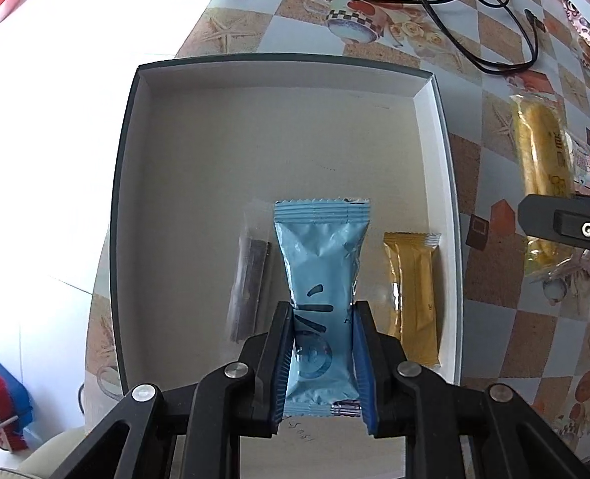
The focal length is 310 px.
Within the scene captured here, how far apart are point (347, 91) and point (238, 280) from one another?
15.2cm

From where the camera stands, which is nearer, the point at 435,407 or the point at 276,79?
the point at 435,407

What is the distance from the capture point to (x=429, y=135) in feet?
0.629

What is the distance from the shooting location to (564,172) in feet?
0.384

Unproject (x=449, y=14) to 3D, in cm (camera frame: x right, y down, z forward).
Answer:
(15.2, -23.2, 22.2)

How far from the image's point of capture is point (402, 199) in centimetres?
20.1

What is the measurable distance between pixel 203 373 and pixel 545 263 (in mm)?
212

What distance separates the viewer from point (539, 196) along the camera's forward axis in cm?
10.5

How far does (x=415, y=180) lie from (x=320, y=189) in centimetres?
7.0

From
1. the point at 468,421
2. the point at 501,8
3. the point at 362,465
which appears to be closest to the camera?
the point at 468,421

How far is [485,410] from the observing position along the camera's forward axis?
58mm

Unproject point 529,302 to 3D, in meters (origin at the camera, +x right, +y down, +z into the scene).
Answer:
(0.199, 0.056, 0.204)

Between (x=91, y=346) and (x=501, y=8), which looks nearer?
(x=91, y=346)

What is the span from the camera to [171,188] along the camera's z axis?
0.622ft

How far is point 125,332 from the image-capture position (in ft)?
0.523

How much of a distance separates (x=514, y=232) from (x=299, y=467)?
25.0cm

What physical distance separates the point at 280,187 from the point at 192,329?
0.107 meters

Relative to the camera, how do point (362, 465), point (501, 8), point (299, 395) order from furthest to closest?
point (501, 8) → point (362, 465) → point (299, 395)

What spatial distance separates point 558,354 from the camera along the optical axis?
20.2 cm

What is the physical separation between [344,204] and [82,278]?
0.213m

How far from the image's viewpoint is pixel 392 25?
21.5cm

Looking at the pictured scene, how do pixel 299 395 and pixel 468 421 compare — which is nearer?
pixel 468 421

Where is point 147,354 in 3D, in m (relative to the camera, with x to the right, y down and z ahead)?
(-0.101, 0.077, 0.180)
